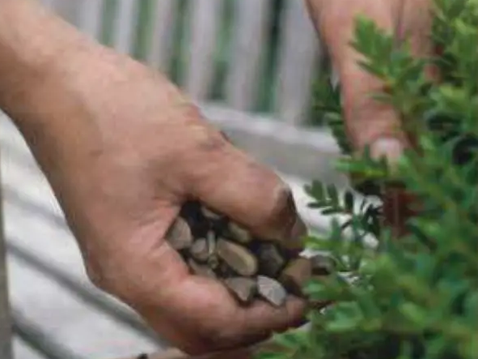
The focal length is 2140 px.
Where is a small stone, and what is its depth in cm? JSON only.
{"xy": [237, 258], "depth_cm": 89.5}
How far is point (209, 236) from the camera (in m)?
0.899
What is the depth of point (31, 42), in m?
0.903
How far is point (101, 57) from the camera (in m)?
0.900
